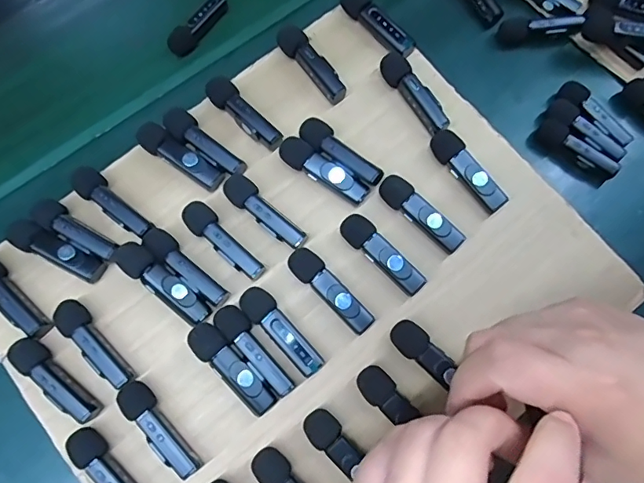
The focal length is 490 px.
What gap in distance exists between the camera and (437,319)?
1.026 feet

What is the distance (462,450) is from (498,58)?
1.089 feet

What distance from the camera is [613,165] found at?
36.5 cm

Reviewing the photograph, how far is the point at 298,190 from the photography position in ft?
1.094

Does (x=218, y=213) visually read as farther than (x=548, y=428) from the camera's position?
Yes

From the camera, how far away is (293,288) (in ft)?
1.048

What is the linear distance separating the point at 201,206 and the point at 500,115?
10.06 inches

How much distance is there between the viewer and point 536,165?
1.269ft

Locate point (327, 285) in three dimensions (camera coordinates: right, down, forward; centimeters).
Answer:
(0.4, 2.8, 30.8)

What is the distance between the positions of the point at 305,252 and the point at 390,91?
0.440 feet

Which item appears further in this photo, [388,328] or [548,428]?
[388,328]

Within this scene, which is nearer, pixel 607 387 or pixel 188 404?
pixel 607 387

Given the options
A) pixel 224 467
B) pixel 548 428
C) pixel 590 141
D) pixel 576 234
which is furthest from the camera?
pixel 590 141

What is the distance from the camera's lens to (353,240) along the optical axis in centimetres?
31.5

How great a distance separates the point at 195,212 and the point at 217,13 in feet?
0.680

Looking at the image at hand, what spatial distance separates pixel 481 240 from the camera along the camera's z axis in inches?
12.87

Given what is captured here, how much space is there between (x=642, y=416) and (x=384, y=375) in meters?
0.136

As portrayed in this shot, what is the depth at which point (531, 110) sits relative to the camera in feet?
1.313

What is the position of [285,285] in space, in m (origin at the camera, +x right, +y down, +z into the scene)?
(-0.024, 0.029, 0.319)

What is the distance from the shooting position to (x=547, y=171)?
0.382 metres

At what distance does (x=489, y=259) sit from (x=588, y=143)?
0.133m

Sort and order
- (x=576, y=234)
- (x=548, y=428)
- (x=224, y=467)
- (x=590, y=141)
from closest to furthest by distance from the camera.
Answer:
(x=548, y=428)
(x=224, y=467)
(x=576, y=234)
(x=590, y=141)

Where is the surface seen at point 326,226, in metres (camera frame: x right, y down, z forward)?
(0.003, -0.010, 0.328)
